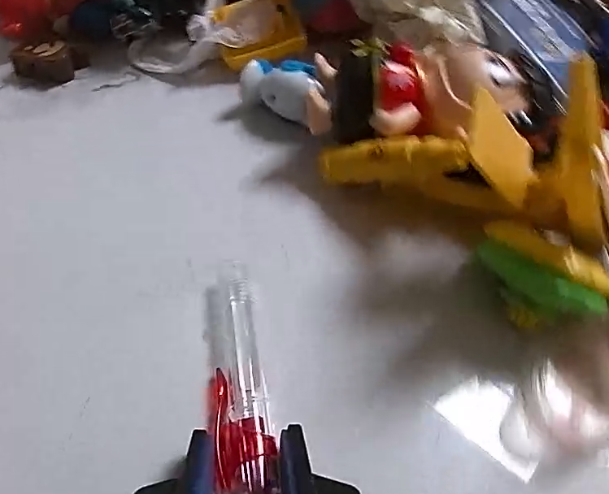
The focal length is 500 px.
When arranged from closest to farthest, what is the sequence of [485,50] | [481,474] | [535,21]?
1. [481,474]
2. [485,50]
3. [535,21]

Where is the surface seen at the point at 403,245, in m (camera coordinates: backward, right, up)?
(-0.177, 0.036, 0.001)

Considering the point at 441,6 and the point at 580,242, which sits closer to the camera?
the point at 580,242

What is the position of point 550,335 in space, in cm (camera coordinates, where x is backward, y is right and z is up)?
(-15.7, 8.6, -2.8)

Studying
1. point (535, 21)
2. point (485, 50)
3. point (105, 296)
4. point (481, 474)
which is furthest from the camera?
point (535, 21)

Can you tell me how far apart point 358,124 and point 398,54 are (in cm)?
3.5

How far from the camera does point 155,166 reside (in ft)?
0.646

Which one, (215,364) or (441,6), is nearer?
(215,364)

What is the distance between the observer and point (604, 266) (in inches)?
5.50

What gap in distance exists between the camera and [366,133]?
0.613ft

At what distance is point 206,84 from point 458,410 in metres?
0.186

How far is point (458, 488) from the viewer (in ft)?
0.407

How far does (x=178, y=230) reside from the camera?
17.6 centimetres

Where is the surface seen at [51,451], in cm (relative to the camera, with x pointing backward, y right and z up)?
(-12.2, -7.3, -5.8)

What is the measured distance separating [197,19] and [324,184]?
12.3 centimetres

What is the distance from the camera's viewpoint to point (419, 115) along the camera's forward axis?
179 mm

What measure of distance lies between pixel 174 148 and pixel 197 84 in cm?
5.1

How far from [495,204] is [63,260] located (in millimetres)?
153

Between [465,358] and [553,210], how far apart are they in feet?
0.183

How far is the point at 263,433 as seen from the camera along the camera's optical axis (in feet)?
0.425

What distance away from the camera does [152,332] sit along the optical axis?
0.149m

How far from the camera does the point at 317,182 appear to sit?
0.194 m

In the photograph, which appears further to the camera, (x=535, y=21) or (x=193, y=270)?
(x=535, y=21)
